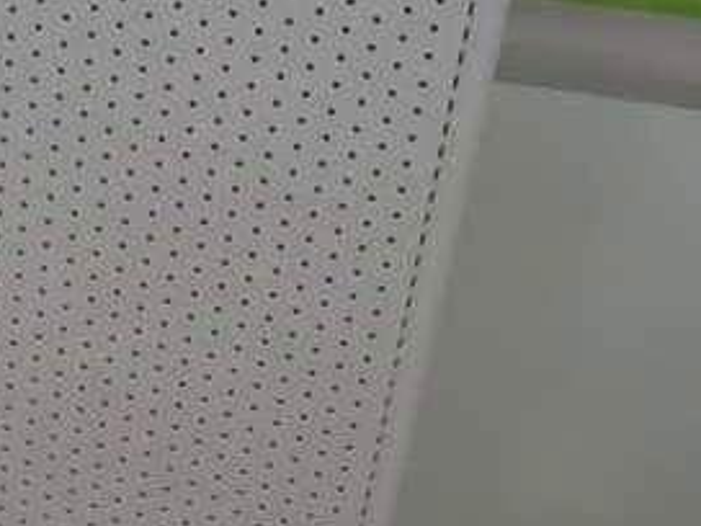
more remote of the surface at (x=594, y=58) and the surface at (x=179, y=395): The surface at (x=594, y=58).
depth excess of the surface at (x=483, y=310) over the surface at (x=259, y=101): 0.534 meters.
the surface at (x=679, y=230) depth from viewpoint: 1.146 meters.
the surface at (x=681, y=253) z-depth: 1.152 meters.
range to the surface at (x=560, y=377): 1.184 meters.
the surface at (x=594, y=58) ↔ the surface at (x=679, y=230) distance: 0.204 meters.
